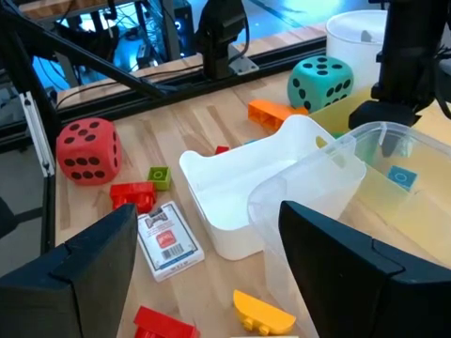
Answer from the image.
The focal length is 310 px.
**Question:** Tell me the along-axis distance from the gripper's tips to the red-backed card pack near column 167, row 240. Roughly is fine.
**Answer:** 24 centimetres.

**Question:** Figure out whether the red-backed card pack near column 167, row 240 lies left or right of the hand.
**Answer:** Left.

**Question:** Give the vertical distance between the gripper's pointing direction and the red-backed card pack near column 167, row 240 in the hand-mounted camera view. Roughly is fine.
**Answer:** Down by 17 centimetres.

